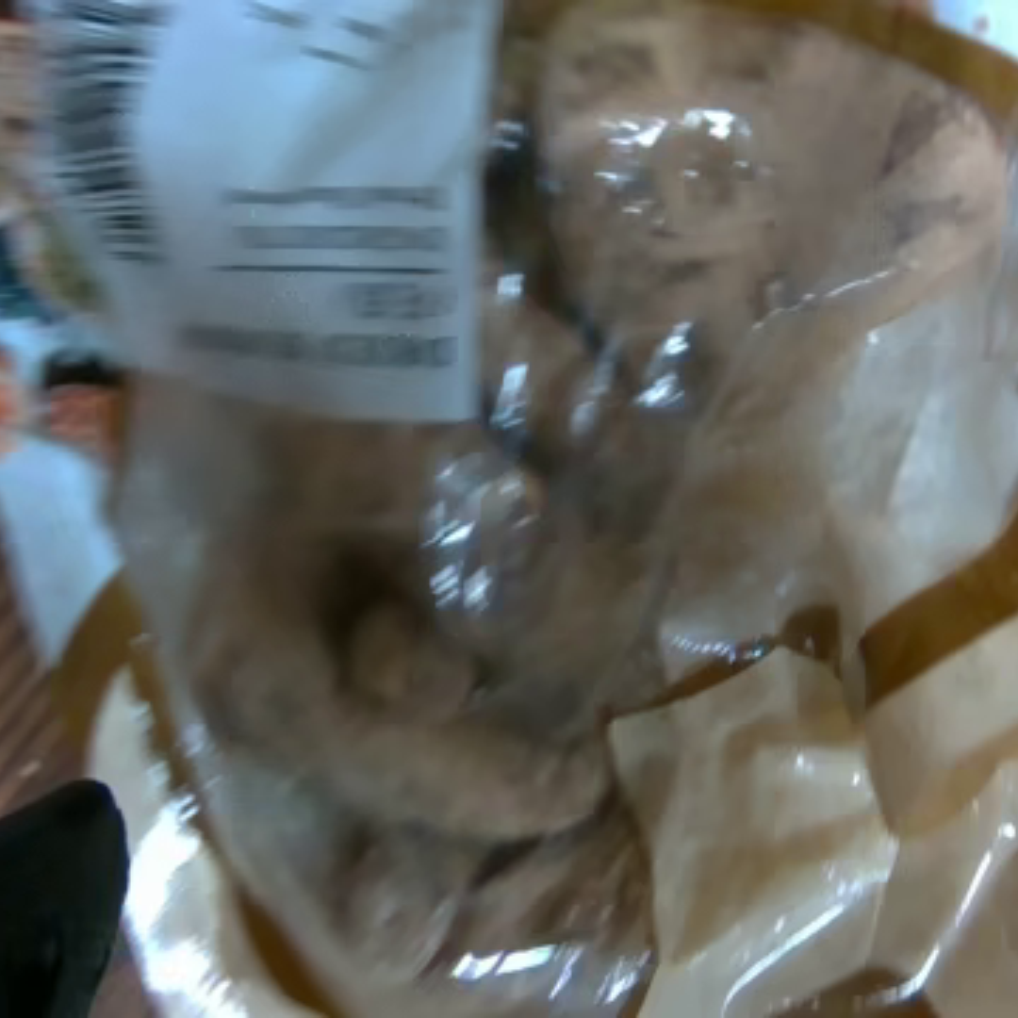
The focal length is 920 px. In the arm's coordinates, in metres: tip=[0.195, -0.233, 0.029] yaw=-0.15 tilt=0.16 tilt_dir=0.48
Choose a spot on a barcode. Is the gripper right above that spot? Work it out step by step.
Barcode: at (89, 74)
Spot straight below the gripper: (578, 787)
Offset right in the picture ≈ -0.042 m
Offset up in the picture ≈ 0.072 m
Picture right, in the arm's axes = (cos(yaw), sin(yaw)) = (cos(-0.15), sin(-0.15)) = (0.989, -0.149)
Picture up, in the arm's axes = (-sin(yaw), cos(yaw)) = (0.149, 0.989)
Move = offset right × picture right + offset up × picture up = -0.042 × (0.989, -0.149) + 0.072 × (0.149, 0.989) = (-0.031, 0.077) m
New position = tip + move = (0.195, -0.233) + (-0.031, 0.077) = (0.164, -0.156) m
Length of the move = √((-0.031)² + 0.077²) = 0.083 m
Lined up (within 0.02 m)? 0.083 ≥ 0.02, so no
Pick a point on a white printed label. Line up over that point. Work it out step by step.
White printed label: at (315, 97)
Spot straight below the gripper: (578, 787)
Offset right in the picture ≈ -0.022 m
Offset up in the picture ≈ 0.070 m
Picture right, in the arm's axes = (cos(yaw), sin(yaw)) = (cos(-0.15), sin(-0.15)) = (0.989, -0.149)
Picture up, in the arm's axes = (-sin(yaw), cos(yaw)) = (0.149, 0.989)
Move = offset right × picture right + offset up × picture up = -0.022 × (0.989, -0.149) + 0.070 × (0.149, 0.989) = (-0.011, 0.073) m
New position = tip + move = (0.195, -0.233) + (-0.011, 0.073) = (0.184, -0.160) m
Length of the move = √((-0.011)² + 0.073²) = 0.074 m
Lined up to begin with (within 0.02 m)? 0.074 ≥ 0.02, so no
